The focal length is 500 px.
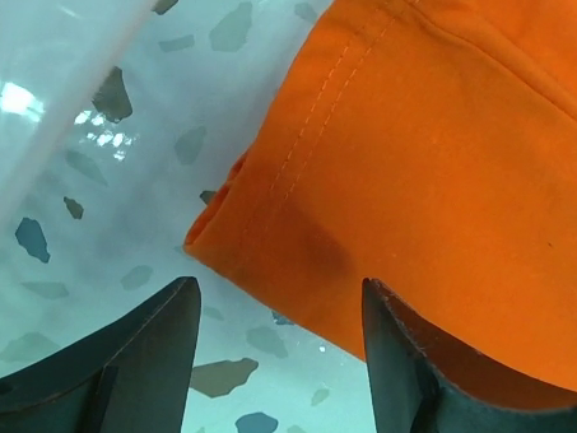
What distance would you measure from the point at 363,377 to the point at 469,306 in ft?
0.155

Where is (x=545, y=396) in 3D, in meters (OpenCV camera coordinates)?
(0.035, 0.025, 0.066)

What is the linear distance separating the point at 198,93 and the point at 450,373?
0.366 feet

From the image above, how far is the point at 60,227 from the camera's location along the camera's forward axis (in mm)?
164

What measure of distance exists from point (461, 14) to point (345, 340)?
0.115 metres

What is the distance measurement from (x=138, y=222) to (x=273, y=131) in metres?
0.054

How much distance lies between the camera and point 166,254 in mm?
168

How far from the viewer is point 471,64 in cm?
15.2

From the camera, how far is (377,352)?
0.118 meters

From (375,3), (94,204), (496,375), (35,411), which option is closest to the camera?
(35,411)

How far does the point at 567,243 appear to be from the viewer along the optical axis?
0.172 meters

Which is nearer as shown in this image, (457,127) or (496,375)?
(496,375)

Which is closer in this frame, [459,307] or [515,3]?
[515,3]

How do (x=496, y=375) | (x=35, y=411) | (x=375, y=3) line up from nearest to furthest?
(x=35, y=411), (x=496, y=375), (x=375, y=3)

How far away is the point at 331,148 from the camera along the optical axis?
0.519 ft

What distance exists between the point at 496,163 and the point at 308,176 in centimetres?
6.3

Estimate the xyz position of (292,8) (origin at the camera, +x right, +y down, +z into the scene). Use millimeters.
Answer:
(1, -63, 148)

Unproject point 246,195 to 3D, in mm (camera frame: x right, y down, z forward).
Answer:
(-13, -7, 161)

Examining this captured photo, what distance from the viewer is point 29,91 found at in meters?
0.119

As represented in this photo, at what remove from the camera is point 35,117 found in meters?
0.122

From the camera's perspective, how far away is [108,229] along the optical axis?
0.165m

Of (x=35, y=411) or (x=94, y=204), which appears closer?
(x=35, y=411)

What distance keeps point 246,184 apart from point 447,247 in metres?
0.073
